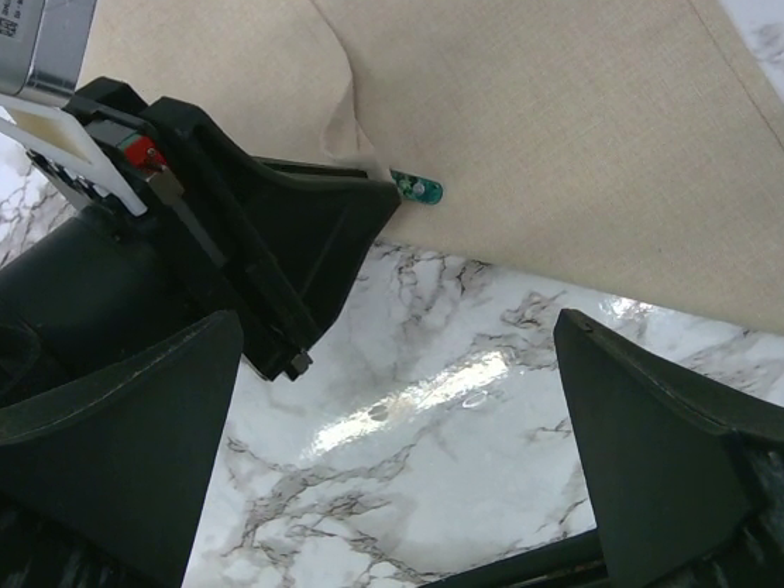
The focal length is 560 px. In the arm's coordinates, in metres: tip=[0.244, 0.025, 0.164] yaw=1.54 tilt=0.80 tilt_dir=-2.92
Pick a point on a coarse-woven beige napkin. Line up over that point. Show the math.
Coarse-woven beige napkin: at (544, 62)
Going straight down, the gripper lands at: (476, 260)
Gap right in the image ≈ 0.034 m
Gap up in the image ≈ 0.099 m
Image right, in the arm's axes = (cos(yaw), sin(yaw)) = (cos(1.54), sin(1.54)) = (0.031, 1.000)
Image up, in the arm's axes = (-sin(yaw), cos(yaw)) = (-1.000, 0.031)
Move = gap right · image right + gap up · image up = 0.034 · (0.031, 1.000) + 0.099 · (-1.000, 0.031) = (-0.098, 0.037) m
Target = tip + move = (0.244, 0.025) + (-0.098, 0.037) = (0.146, 0.062) m
Length of the move = √((-0.098)² + 0.037²) = 0.105 m
Lined up before moving (within 0.02 m)? 0.105 ≥ 0.02, so no
